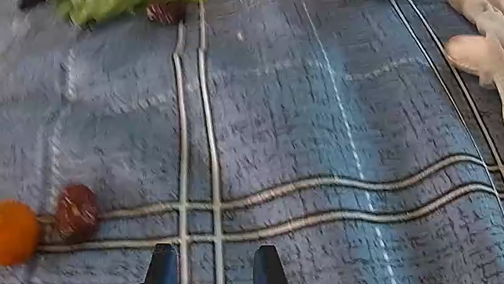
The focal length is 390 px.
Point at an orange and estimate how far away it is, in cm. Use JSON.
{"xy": [7, 231], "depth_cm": 15.9}
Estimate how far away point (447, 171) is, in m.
0.147
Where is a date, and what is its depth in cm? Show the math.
Location: (76, 212)
Opposite edges: (77, 183), (77, 243)
Span in the image = 243 - 183 = 60 px
True span ≈ 2.8 cm
Depth = focal length × true span / span in the image = 390 × 2.8 / 60 = 18.2 cm
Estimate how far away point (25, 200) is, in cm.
18.8
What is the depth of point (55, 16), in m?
0.296
